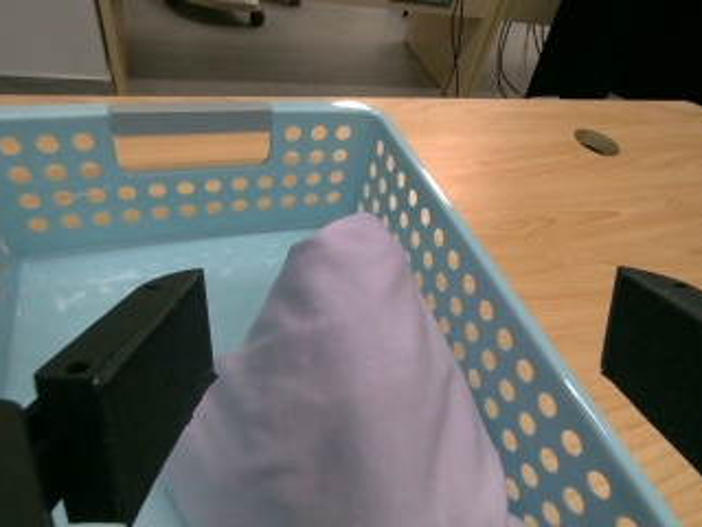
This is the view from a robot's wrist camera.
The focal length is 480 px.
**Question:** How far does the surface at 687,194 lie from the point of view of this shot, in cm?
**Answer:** ~44 centimetres

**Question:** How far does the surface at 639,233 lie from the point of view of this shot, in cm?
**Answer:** ~39 centimetres

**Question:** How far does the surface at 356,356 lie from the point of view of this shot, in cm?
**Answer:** ~14 centimetres

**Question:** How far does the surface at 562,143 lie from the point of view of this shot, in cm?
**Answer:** ~47 centimetres

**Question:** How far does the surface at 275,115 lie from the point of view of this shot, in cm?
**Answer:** ~26 centimetres

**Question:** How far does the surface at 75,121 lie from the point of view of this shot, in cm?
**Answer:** ~22 centimetres

